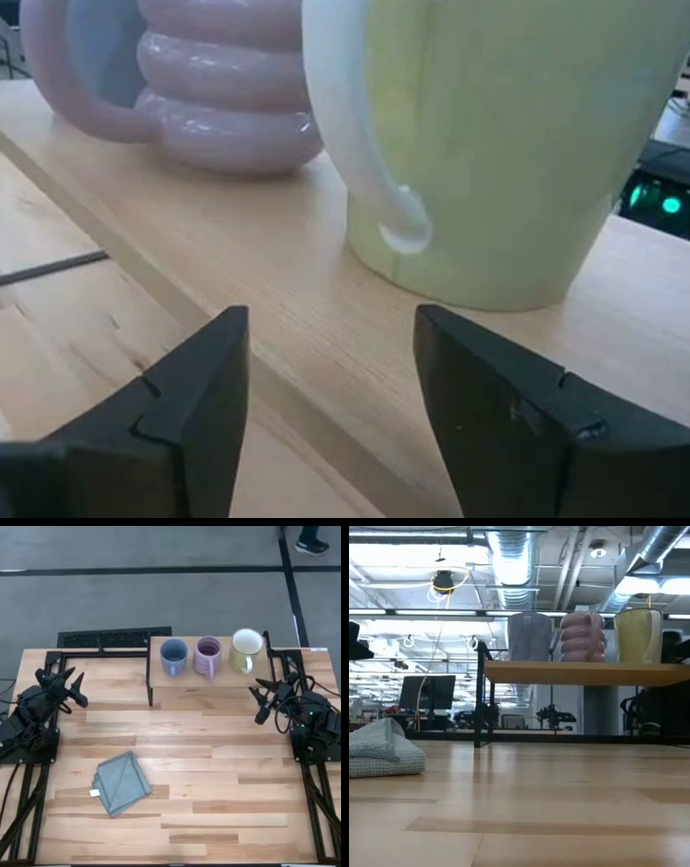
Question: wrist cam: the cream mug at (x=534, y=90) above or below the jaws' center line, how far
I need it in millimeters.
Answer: A correction of 40 mm up.

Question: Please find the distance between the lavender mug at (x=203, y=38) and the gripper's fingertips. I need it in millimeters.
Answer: Distance is 145 mm.

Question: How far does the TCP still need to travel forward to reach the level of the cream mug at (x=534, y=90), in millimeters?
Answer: I'd say 37 mm.

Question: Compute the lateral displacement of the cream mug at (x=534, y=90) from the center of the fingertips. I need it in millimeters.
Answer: It comes to 49 mm to the right.

